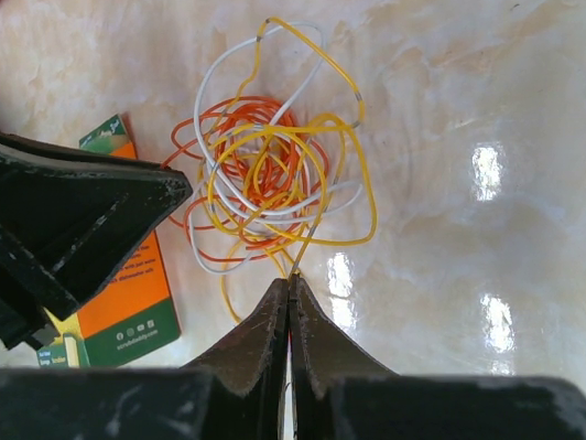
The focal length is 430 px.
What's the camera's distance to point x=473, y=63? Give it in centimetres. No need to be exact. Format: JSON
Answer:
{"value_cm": 16}
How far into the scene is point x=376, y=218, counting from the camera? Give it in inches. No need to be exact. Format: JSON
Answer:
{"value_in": 8}
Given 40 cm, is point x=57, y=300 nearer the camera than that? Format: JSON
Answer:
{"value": true}
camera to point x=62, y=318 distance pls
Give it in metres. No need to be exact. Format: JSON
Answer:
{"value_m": 0.18}
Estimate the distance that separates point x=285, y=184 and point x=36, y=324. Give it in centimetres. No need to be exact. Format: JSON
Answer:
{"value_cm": 12}
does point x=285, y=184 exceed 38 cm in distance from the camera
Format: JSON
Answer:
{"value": false}
